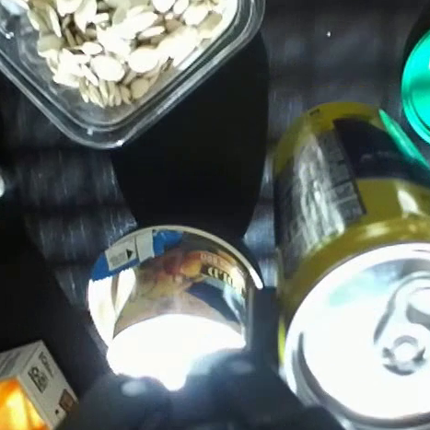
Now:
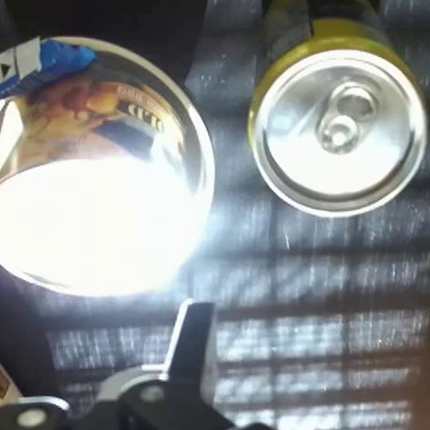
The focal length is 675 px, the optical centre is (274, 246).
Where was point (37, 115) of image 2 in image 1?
[147, 278]
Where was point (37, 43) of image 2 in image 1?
[150, 235]
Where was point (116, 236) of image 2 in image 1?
[199, 359]
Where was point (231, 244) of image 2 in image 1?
hidden
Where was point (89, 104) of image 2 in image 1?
[182, 270]
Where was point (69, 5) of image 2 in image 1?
[163, 185]
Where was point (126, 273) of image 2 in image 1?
hidden
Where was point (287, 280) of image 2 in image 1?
hidden
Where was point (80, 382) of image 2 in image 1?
out of view
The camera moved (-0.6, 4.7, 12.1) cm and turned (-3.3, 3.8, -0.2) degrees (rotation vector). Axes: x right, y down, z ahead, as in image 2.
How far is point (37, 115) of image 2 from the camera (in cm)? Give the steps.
Match in image 1: (147, 278)
Lens distortion: small
With the camera's turn undone = (147, 278) rotated by (3.3, -3.8, 0.2) degrees = (100, 239)
Disparity in y = 239 - 115 = 124 px
Pixels from centre = 239 - 246 = -7 px
Depth = (focal length × move down - pixels from centre × move ahead) / disparity = (675 × 4.7 - (-7) × 12.1) / 124 = (3172.5 - (-84.7)) / 124 = 3257.2 / 124 = 26.3 cm
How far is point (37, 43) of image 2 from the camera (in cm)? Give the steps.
Match in image 1: (150, 235)
Lens distortion: small
With the camera's turn undone = (150, 235) rotated by (3.3, -3.8, 0.2) degrees = (103, 195)
Disparity in y = 195 - 43 = 152 px
Pixels from centre = 195 - 246 = -51 px
Depth = (focal length × move down - pixels from centre × move ahead) / disparity = (675 × 4.7 - (-51) × 12.1) / 152 = (3172.5 - (-617.1)) / 152 = 3789.6 / 152 = 24.9 cm
